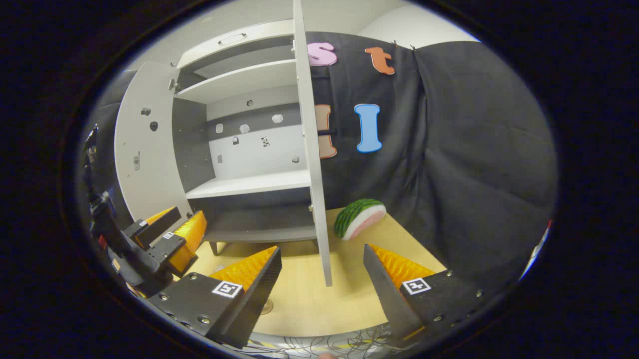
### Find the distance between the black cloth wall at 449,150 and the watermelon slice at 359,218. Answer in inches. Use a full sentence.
The estimated distance from the watermelon slice at 359,218 to the black cloth wall at 449,150 is 25.8 inches.

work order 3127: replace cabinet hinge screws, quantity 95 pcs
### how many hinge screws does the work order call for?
95 pcs

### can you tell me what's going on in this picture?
a fisheye view shows black and orange grippers in front of an open white cabinet, with a watermelon-slice-shaped object beside it and colorful letters on a black cloth.

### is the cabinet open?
yes, the cabinet's doors are open.

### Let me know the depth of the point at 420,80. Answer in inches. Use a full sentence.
The camera sees the point at 420,80 at a depth of 23.6 inches.

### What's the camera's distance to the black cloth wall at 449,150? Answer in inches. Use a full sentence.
As far as I can tell, the black cloth wall at 449,150 is 24.7 inches from the camera.

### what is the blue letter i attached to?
the blue letter is on the black cloth.

